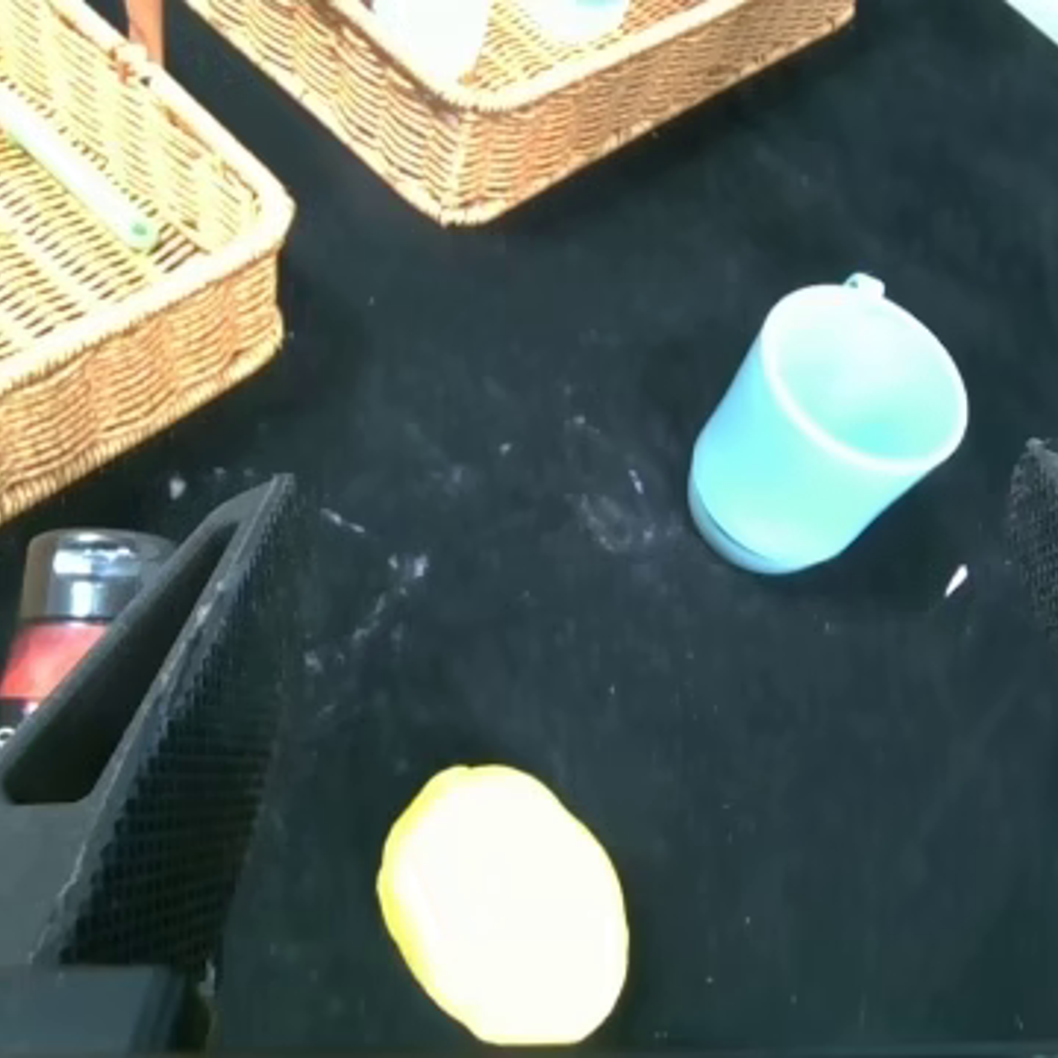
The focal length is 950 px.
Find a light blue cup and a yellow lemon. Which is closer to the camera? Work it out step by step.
Light blue cup: at (792, 421), depth ≈ 31.7 cm
Yellow lemon: at (498, 883), depth ≈ 25.2 cm
Depths: 25.2 < 31.7
Closer to the camera: yellow lemon
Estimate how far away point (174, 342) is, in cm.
32.2
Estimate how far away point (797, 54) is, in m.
0.60
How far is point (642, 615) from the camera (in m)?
0.36
